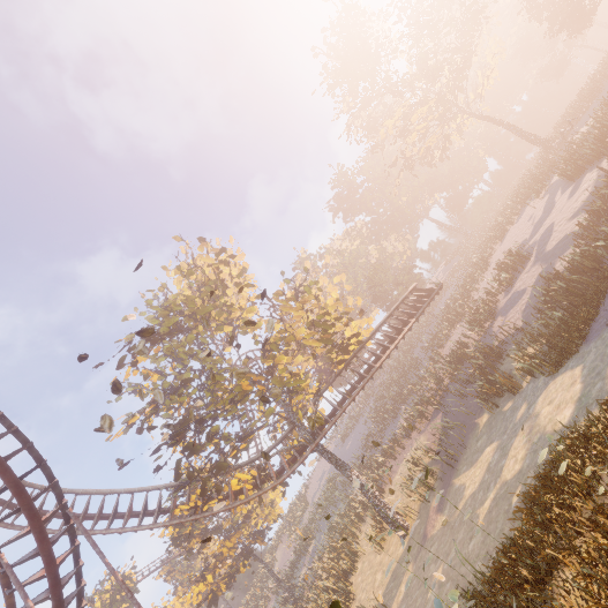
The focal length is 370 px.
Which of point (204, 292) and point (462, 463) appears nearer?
point (462, 463)

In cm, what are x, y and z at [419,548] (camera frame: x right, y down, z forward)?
(521, 1084, 1700)

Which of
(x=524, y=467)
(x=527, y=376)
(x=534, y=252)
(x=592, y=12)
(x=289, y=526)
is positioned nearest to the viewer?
(x=524, y=467)

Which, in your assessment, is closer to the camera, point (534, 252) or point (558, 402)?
point (558, 402)

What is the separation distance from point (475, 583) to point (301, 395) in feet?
40.9

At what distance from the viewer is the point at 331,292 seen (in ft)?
82.1

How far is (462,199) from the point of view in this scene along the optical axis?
68.0 metres

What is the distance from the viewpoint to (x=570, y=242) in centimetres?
1973

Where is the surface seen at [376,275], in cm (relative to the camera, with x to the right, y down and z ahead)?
(1069, -437, 5300)

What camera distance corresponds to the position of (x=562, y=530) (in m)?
6.37

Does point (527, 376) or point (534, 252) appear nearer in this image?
point (527, 376)

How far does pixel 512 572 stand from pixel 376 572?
16.5 meters

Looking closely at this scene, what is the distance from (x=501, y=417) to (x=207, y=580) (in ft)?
100

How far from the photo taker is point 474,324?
26.4 m

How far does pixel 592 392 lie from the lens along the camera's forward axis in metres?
8.95

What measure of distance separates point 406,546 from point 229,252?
1953 centimetres

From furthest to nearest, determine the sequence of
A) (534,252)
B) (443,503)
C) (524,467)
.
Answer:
(534,252)
(443,503)
(524,467)

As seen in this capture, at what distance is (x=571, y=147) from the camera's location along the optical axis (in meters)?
26.7

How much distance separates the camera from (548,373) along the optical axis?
1359 centimetres

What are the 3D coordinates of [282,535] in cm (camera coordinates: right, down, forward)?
(-338, 3795, 6374)

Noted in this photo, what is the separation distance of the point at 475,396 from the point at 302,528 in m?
42.2

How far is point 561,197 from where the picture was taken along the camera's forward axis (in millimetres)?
24714

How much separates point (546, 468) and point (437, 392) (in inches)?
737
